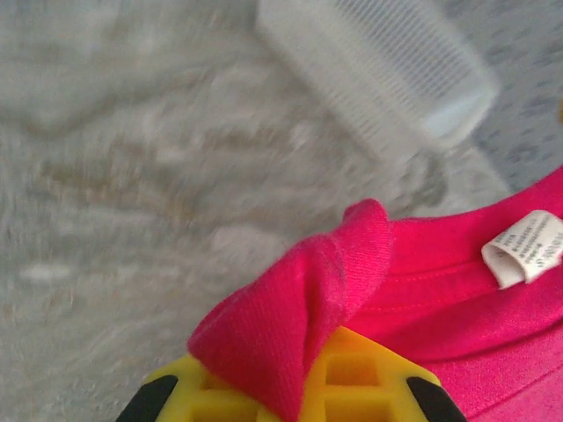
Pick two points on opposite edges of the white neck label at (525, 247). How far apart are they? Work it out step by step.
Actual size ≈ 1.7 cm
Edges: (511, 226), (543, 272)
Size in pixels = √((543 - 511)² + (272 - 226)²) = 56 px
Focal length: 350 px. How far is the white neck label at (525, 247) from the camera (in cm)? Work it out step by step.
Distance from the camera = focal length · actual size / size in pixels = 350 · 1.7 / 56 = 10.6 cm
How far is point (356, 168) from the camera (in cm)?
46.9
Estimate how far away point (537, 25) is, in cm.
55.0
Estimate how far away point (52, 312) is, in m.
0.257
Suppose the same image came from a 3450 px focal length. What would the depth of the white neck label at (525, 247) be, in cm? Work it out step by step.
Distance from the camera = focal length · actual size / size in pixels = 3450 · 1.7 / 56 = 104.7 cm
